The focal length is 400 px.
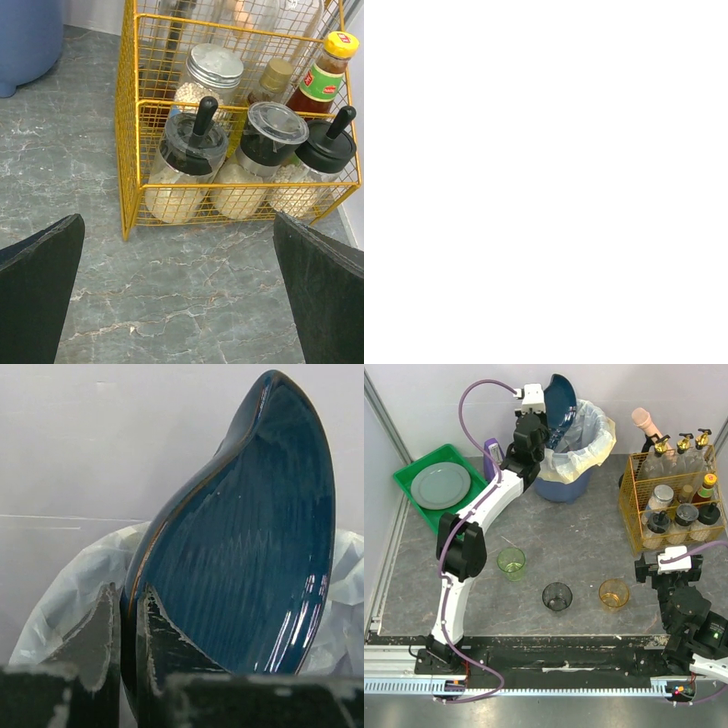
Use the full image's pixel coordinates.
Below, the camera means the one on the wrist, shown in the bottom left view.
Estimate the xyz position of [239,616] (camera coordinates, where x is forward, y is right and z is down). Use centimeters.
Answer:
(19.4, 2.7, 3.4)

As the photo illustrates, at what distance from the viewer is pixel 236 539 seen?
180 millimetres

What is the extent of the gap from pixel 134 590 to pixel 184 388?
6.35 inches

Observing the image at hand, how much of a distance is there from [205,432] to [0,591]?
23.6 centimetres

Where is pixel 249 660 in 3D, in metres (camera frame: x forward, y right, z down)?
(0.205, 0.033, 0.058)

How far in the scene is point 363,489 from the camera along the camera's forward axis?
0.311 meters

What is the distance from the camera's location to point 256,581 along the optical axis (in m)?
0.195

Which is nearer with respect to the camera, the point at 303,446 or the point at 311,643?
the point at 303,446

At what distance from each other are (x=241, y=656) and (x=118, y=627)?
11.5cm

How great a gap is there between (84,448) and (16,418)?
0.047 m

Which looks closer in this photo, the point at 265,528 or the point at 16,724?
the point at 16,724

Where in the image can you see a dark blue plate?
[256, 535]

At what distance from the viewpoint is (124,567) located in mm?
220

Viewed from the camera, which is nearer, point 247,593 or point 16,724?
point 16,724

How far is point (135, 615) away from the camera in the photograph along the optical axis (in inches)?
4.40

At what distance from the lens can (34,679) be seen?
0.107 feet

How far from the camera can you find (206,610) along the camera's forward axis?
0.177 meters

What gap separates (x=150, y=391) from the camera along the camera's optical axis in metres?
0.242
